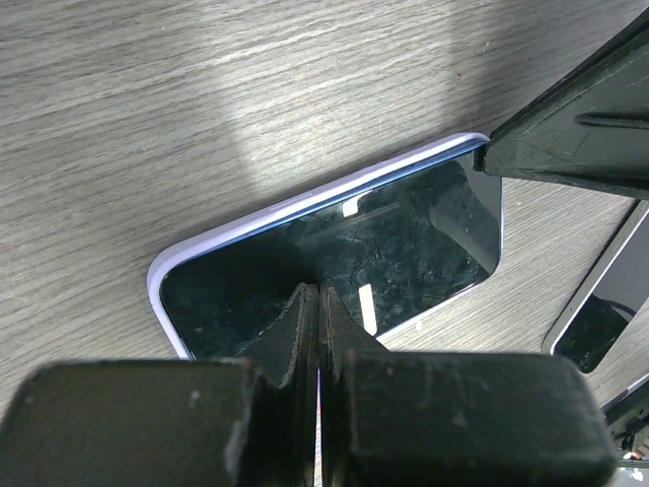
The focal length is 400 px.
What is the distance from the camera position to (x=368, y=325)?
0.17m

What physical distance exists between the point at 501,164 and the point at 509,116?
38mm

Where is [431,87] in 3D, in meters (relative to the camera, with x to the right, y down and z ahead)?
(0.043, -0.064, 0.159)

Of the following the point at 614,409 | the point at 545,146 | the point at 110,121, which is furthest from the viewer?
the point at 614,409

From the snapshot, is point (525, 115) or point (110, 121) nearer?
point (110, 121)

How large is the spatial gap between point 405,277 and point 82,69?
0.14 meters

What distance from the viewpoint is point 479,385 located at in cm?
3.3

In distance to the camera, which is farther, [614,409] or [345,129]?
[614,409]

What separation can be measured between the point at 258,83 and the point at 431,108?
0.240 feet

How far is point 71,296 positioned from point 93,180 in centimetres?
4.0

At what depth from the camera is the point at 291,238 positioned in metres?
0.14

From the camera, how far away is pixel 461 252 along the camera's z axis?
0.18 m

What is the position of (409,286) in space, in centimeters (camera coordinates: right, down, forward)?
(3.7, 1.8, 17.6)

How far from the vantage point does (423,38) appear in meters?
0.15

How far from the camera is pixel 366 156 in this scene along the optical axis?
0.518 ft

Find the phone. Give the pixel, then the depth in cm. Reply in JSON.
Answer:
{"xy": [406, 233], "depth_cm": 16.5}

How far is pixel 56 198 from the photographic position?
11.8cm

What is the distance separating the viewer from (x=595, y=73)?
0.425 feet
